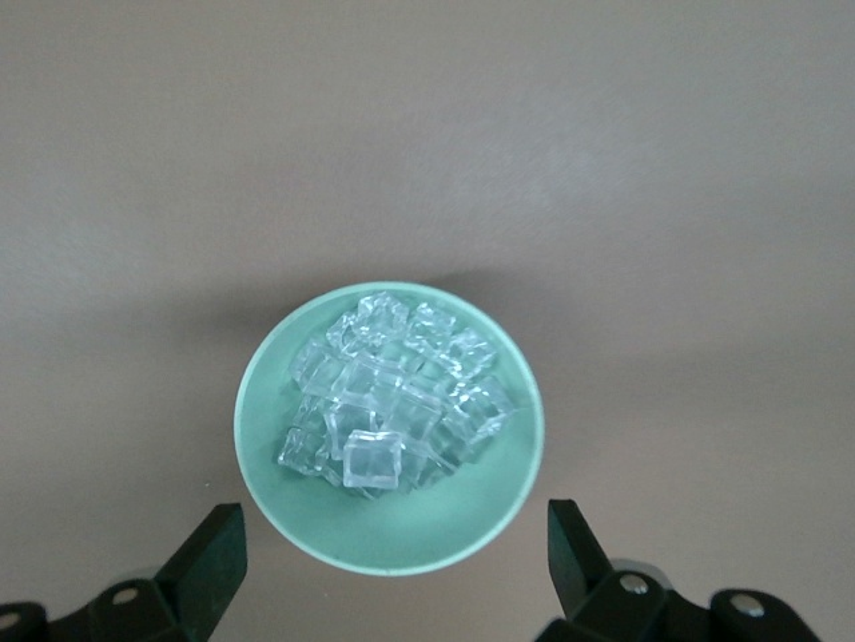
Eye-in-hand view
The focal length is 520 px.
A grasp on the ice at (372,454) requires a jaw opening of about 0.027 m.
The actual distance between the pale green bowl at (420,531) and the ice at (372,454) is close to 0.044 m.
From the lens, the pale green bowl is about 0.250 m away.
